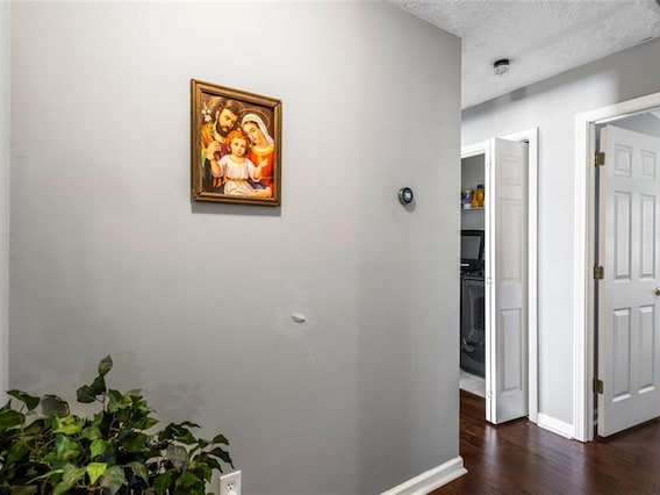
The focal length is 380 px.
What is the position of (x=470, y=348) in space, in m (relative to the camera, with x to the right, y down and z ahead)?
(1.36, 0.98, 3.76)

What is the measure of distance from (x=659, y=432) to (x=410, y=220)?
248cm

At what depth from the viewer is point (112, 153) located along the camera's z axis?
1.22 meters

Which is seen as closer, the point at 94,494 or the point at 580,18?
the point at 94,494

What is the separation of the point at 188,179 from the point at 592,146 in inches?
103

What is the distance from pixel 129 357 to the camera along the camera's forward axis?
4.12 ft

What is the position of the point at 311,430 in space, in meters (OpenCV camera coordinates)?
(-0.08, 0.79, 1.64)

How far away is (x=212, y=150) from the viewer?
4.50 ft

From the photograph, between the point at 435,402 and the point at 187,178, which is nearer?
the point at 187,178

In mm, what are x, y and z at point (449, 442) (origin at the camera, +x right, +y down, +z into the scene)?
(665, 1092, 2161)

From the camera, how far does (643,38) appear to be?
233 cm

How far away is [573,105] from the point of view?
2693 millimetres

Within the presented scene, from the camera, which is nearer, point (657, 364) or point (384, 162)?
point (384, 162)

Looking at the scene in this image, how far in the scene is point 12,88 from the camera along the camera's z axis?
3.53 ft

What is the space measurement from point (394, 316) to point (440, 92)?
4.05ft

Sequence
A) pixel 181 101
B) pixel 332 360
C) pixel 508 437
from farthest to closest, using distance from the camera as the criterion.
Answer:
pixel 508 437 → pixel 332 360 → pixel 181 101

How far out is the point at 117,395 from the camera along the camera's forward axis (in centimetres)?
97

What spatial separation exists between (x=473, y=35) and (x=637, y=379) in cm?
262

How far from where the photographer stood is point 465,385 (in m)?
3.61

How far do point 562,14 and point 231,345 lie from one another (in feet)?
7.64

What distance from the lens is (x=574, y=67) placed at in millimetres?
2683

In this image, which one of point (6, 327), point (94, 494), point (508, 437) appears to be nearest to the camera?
point (94, 494)

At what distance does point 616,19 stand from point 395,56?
1271 millimetres
